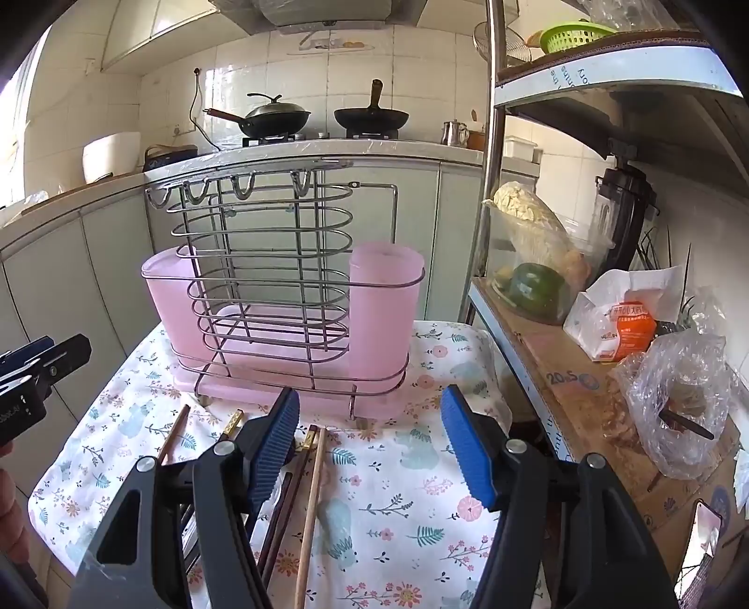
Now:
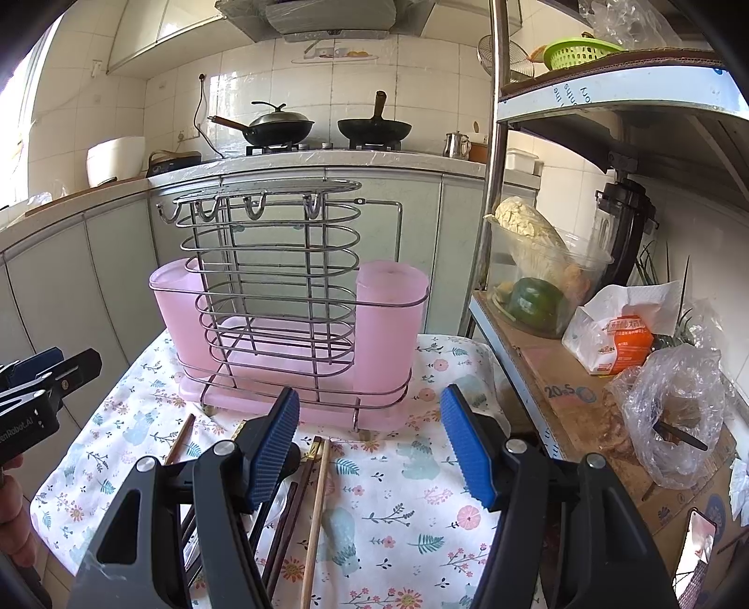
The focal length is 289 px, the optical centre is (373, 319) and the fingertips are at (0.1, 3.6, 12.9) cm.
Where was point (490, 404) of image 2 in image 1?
[491, 391]
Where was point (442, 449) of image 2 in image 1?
[441, 437]
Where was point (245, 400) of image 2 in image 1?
[239, 389]
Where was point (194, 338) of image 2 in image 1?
[187, 326]
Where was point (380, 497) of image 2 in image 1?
[378, 488]
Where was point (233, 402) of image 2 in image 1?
[228, 391]
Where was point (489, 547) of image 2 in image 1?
[490, 541]
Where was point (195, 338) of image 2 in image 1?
[188, 326]
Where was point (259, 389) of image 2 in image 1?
[253, 377]
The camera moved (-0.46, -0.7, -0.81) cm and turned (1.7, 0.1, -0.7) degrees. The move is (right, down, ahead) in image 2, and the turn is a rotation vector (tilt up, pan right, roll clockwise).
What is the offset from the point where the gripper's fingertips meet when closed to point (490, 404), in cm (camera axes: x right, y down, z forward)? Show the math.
Same point in image 1: (491, 391)
Lens distortion: small
With the camera's turn undone = (491, 391) rotated by (-1.7, -0.1, 0.7) degrees = (490, 402)
Disparity in y = 402 - 404 = -2 px, too small to triangulate
Depth ~ 31.0 cm
Right of the camera ~ 13.7 cm
Down from the camera ~ 10.0 cm
From the fingertips = (right, down, depth) - fingertips = (13.7, 10.0, 31.0) - (0.1, 3.6, 12.9) = (13.6, 6.4, 18.1) cm
Between the fingers? no
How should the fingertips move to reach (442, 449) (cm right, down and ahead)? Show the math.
Same point in image 1: (441, 437)
Lens distortion: small
With the camera's turn undone = (441, 437) rotated by (-1.7, -0.1, 0.7) degrees = (440, 448)
Disparity in x = 440 - 442 = -2 px, too small to triangulate
Depth ~ 27.8 cm
Right of the camera ~ 7.3 cm
Down from the camera ~ 13.7 cm
From the fingertips = (right, down, depth) - fingertips = (7.3, 13.7, 27.8) - (0.1, 3.6, 12.9) = (7.2, 10.1, 14.9) cm
Between the fingers? no
